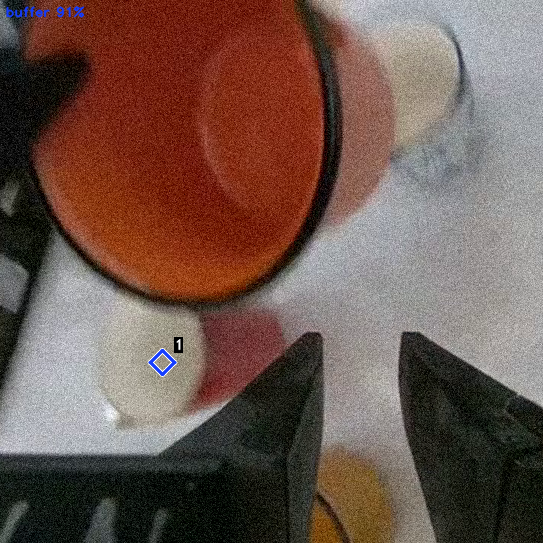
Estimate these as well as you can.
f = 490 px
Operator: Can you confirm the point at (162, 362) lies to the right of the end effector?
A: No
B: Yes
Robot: A
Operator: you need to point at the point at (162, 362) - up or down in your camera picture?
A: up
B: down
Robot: B
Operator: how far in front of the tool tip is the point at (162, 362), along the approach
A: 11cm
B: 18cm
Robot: B
